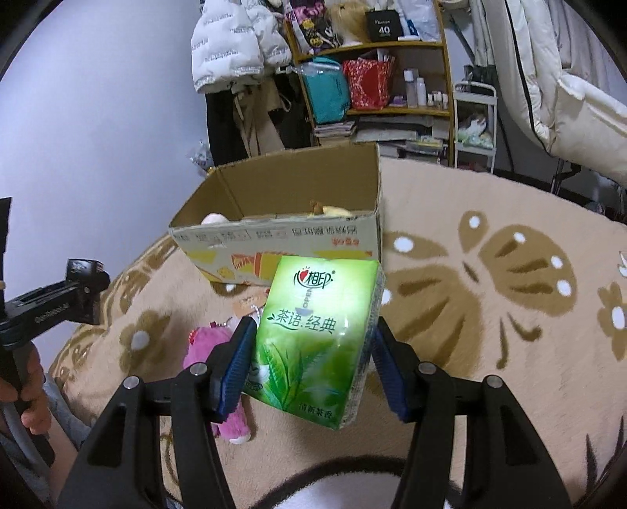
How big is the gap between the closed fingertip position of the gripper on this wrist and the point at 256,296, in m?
0.163

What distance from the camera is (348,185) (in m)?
0.322

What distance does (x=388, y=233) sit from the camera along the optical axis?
1.058 ft

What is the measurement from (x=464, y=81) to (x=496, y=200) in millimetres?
734

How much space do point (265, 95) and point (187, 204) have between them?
1.035 m

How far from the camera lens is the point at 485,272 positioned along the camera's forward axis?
0.777 ft

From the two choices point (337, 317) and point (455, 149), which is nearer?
point (337, 317)

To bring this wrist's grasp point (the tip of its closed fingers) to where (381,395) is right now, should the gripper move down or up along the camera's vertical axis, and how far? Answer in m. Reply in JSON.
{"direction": "down", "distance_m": 0.085}

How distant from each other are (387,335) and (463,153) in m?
1.142

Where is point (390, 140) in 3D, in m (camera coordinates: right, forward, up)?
(0.368, 1.017, 0.570)

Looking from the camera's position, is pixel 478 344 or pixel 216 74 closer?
pixel 478 344

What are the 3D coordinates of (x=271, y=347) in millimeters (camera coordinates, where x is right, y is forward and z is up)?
(-18, 97, -37)

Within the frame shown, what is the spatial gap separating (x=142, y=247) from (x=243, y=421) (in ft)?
4.100

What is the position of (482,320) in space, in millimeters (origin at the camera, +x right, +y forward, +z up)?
(178, 202, -64)

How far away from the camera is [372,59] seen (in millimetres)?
761

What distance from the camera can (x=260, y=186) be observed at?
0.356 meters

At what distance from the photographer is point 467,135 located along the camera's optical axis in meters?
0.777

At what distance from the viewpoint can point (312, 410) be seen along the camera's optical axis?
0.276 feet

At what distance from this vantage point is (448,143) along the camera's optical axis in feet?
2.942

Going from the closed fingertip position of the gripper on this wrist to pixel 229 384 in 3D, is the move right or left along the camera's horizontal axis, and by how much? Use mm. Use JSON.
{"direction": "left", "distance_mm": 30}

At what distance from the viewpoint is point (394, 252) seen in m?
0.296

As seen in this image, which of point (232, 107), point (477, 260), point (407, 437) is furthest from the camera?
point (232, 107)

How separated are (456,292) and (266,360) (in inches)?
8.92

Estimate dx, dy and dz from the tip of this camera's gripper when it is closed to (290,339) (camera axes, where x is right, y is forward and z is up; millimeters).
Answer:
(-11, -33, 4)

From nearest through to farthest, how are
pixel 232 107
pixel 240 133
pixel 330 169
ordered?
pixel 330 169 → pixel 232 107 → pixel 240 133

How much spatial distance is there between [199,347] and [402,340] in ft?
0.627

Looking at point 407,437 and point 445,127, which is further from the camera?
point 445,127
